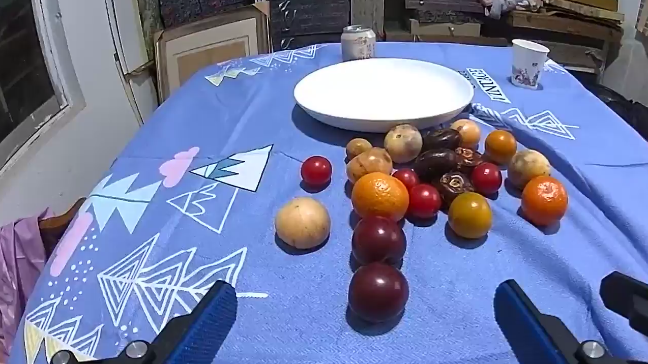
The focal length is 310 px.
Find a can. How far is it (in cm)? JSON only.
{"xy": [358, 43], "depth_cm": 51.4}
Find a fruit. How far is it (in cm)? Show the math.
Location: (420, 187)
Edges: (423, 219), (426, 184)
Apparent size = √((426 − 423)² + (219 − 184)²) = 35 px
Physical size ≈ 3.0 cm
Depth = focal length × physical size ÷ apparent size = 310 × 3.0 ÷ 35 = 26.6 cm
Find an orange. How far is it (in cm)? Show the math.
Location: (381, 196)
Edges: (351, 193), (408, 199)
Apparent size = √((408 − 351)² + (199 − 193)²) = 57 px
Physical size ≈ 4.6 cm
Depth = focal length × physical size ÷ apparent size = 310 × 4.6 ÷ 57 = 25.0 cm
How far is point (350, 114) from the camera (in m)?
0.414
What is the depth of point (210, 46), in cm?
125.2
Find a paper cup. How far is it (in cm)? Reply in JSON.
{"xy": [528, 64], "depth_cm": 46.5}
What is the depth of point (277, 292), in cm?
22.1
